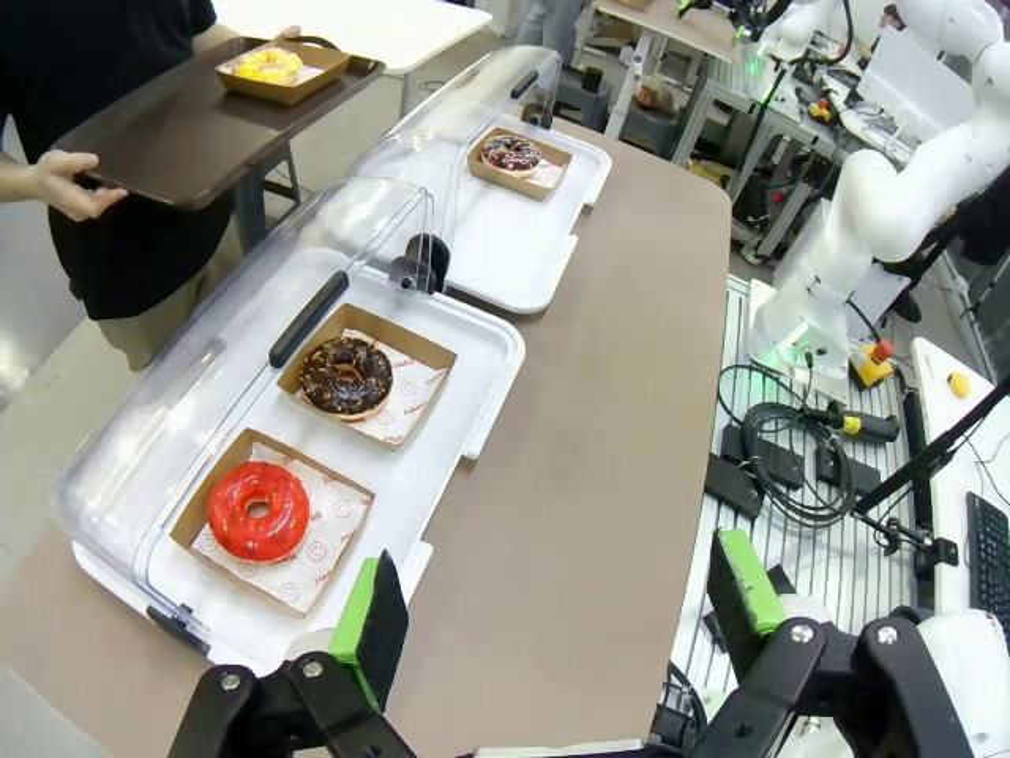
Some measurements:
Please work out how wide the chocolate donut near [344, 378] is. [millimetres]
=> 92 mm
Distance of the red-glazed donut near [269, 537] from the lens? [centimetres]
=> 44.1 cm
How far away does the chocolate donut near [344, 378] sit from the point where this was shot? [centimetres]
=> 55.7 cm
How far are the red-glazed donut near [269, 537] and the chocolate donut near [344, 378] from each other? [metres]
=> 0.182 m
